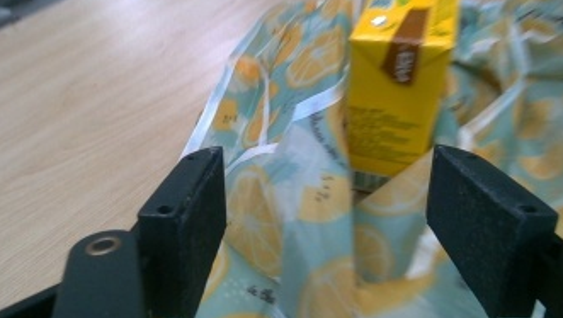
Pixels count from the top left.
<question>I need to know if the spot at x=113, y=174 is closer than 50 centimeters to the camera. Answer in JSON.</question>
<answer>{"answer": true}</answer>
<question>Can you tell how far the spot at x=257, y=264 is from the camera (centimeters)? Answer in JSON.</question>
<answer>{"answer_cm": 18.5}</answer>
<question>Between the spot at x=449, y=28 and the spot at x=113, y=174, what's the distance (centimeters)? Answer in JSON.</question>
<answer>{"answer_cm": 22.7}</answer>
